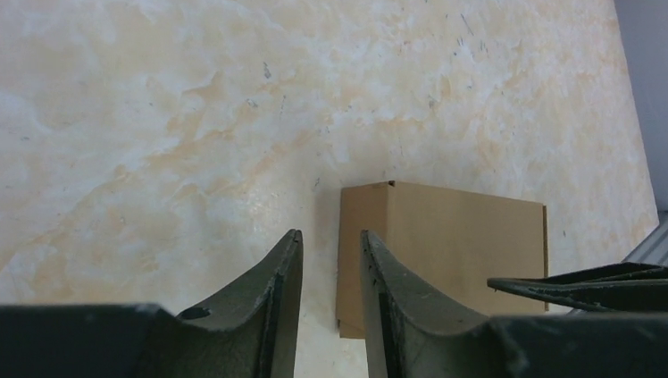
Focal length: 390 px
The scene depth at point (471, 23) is 14.9 in.
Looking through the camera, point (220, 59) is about 9.3 in away.
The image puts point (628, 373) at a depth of 1.2 in.
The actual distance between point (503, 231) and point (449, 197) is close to 2.5 in.
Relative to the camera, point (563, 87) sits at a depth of 18.5 in.
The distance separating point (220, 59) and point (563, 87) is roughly 16.7 in.
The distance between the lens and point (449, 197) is 10.4 in.
